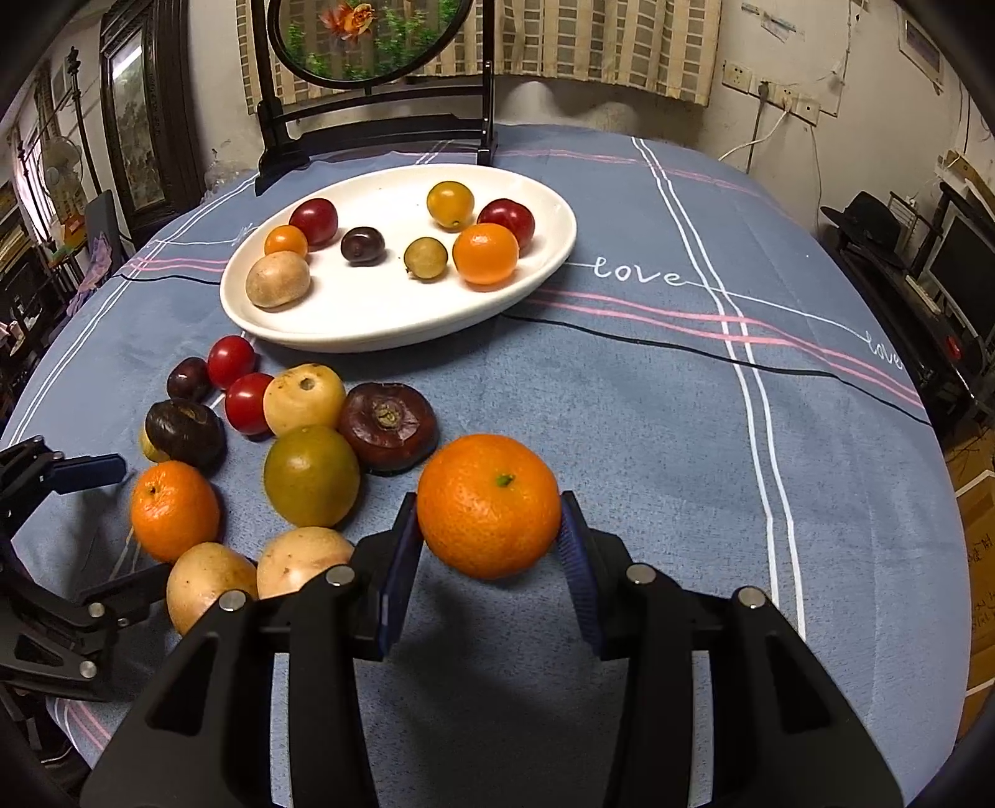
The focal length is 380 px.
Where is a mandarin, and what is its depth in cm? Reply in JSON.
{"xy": [489, 498], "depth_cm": 9.9}
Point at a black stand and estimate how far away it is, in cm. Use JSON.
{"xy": [285, 153], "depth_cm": 44.4}
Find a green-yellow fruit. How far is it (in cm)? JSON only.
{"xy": [309, 470], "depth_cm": 12.1}
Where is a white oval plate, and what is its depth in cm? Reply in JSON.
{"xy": [354, 309], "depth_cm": 22.1}
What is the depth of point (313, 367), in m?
0.156
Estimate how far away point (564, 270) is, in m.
0.247
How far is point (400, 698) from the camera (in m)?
0.100
